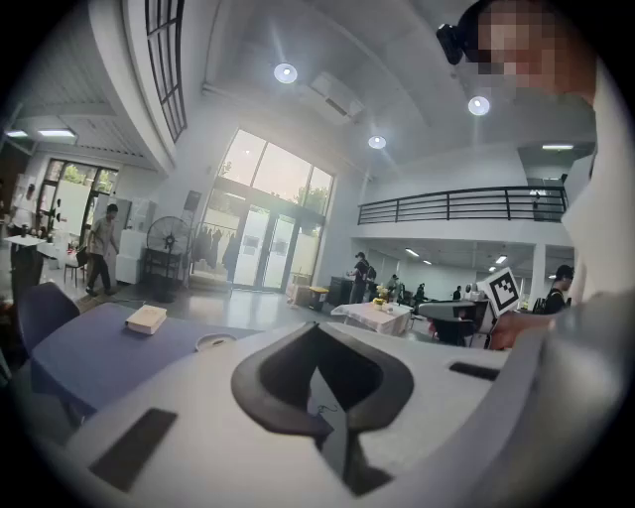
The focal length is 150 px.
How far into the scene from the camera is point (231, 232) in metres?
3.47

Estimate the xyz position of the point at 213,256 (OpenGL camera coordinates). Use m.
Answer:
(-2.368, -0.113, -3.087)

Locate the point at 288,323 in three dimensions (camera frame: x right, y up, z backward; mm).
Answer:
(-532, -1397, -2695)

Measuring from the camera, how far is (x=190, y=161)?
2.51 meters

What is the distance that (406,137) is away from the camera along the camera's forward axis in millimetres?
3647

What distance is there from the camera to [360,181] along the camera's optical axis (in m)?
5.97

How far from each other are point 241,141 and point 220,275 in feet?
12.27

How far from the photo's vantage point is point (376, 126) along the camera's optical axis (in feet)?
12.12

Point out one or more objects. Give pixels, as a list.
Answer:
- tissue box [145,318]

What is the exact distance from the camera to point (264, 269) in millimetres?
4228

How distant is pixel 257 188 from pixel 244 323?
11.407 ft

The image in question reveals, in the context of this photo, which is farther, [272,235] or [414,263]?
[414,263]

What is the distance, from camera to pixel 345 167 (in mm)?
5463

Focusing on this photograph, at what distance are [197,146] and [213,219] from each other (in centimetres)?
186.7

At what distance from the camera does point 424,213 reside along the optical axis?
3.79 metres

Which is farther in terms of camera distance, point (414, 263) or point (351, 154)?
point (414, 263)

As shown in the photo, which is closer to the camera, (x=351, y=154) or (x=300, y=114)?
(x=300, y=114)

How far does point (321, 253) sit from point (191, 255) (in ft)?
12.22
